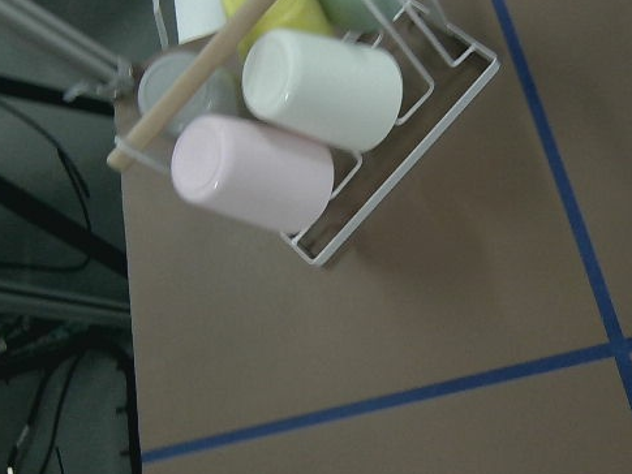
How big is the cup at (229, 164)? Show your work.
Physical size ≈ 10.0 cm
Endpoints: (175, 146), (329, 198)
Size in the image = √((329 − 175)² + (198 − 146)²) = 163 px
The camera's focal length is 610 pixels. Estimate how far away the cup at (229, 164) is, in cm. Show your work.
Depth = focal length × physical size ÷ size in the image = 610 × 10.0 ÷ 163 = 37.4 cm
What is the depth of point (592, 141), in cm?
45.8
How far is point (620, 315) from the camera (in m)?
0.41
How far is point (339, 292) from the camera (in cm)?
49.8
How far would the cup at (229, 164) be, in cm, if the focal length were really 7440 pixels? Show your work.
Depth = focal length × physical size ÷ size in the image = 7440 × 10.0 ÷ 163 = 456.4 cm
